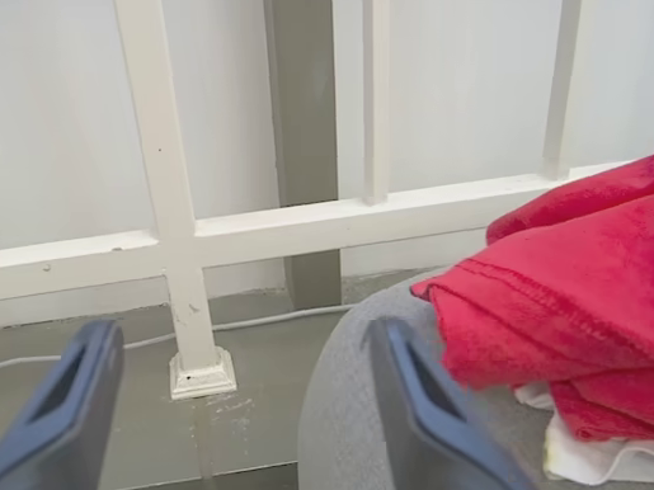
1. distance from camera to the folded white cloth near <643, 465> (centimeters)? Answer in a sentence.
In camera coordinates, the folded white cloth near <643, 465> has a depth of 21.0cm.
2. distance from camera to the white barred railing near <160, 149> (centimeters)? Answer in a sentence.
In camera coordinates, the white barred railing near <160, 149> has a depth of 55.7cm.
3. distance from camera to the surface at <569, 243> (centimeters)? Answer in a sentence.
In camera coordinates, the surface at <569, 243> has a depth of 22.5cm.
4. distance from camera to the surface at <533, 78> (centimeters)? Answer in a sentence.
In camera coordinates, the surface at <533, 78> has a depth of 86.3cm.
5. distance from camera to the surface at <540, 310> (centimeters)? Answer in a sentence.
In camera coordinates, the surface at <540, 310> has a depth of 20.8cm.
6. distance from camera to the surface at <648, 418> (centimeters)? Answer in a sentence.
In camera coordinates, the surface at <648, 418> has a depth of 19.9cm.
